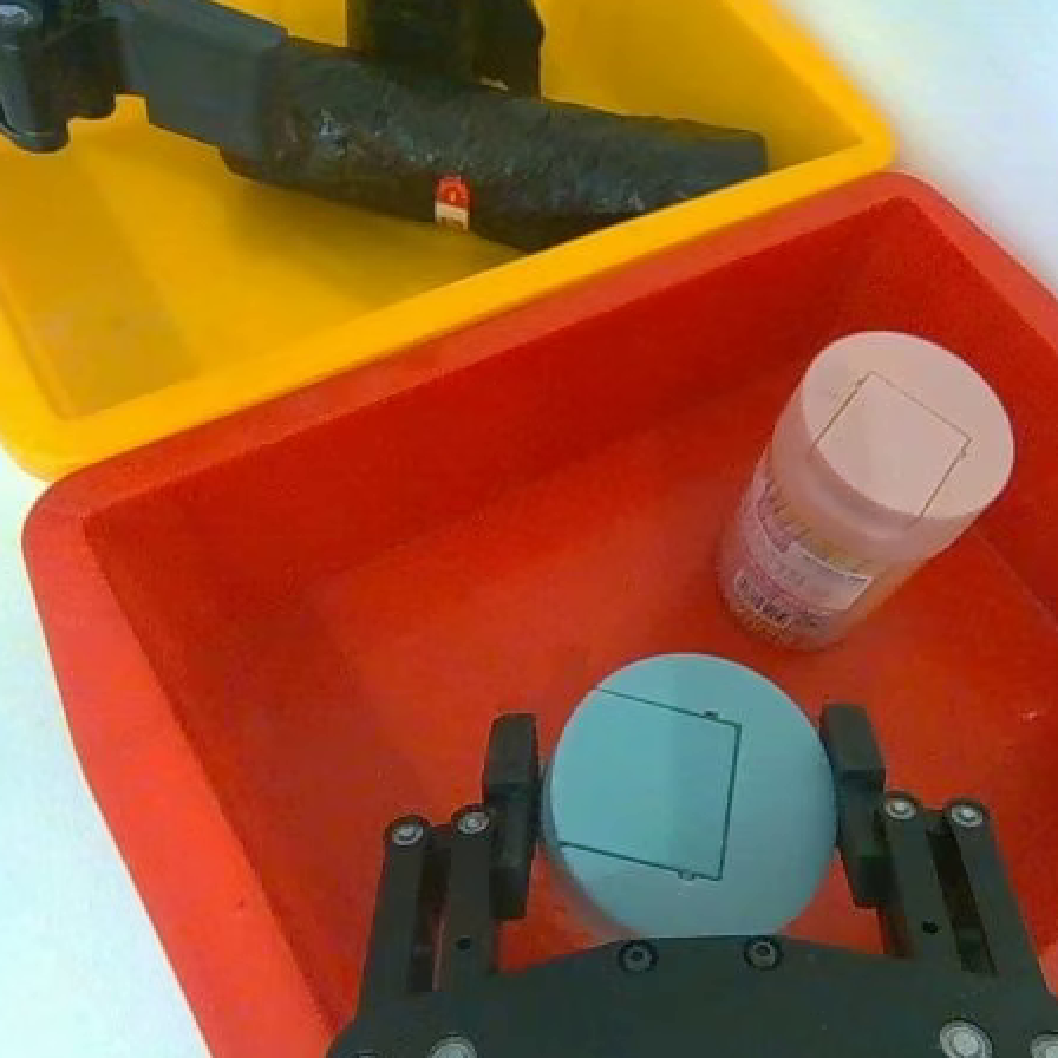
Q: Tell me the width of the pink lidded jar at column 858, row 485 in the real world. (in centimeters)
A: Approx. 4.4 cm
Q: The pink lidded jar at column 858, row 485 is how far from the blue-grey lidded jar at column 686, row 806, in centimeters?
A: Approx. 7.7 cm
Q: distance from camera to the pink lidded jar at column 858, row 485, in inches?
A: Approx. 7.5 in
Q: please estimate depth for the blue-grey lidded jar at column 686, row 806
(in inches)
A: Approx. 6.0 in
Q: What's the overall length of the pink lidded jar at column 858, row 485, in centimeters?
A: Approx. 8.3 cm
